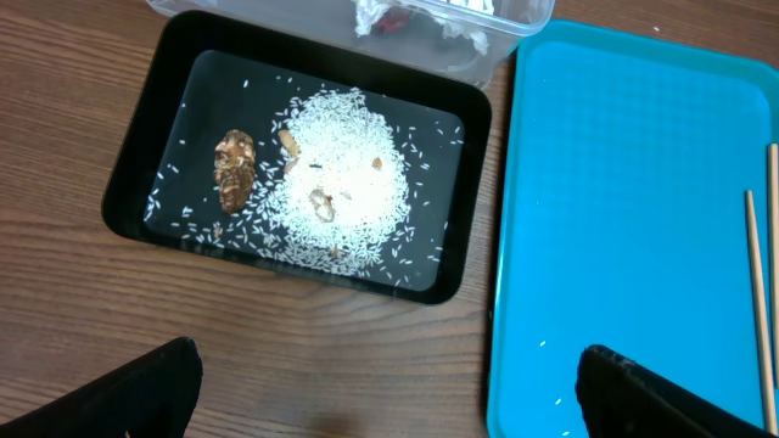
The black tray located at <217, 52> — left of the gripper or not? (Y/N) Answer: Y
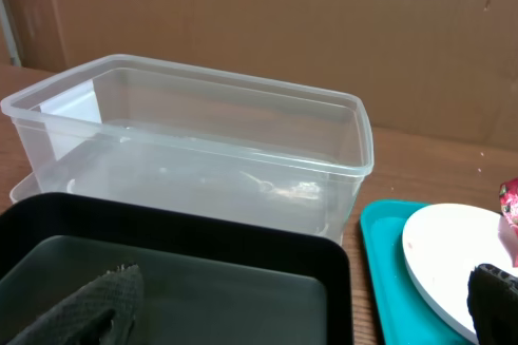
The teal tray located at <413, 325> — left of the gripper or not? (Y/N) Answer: N
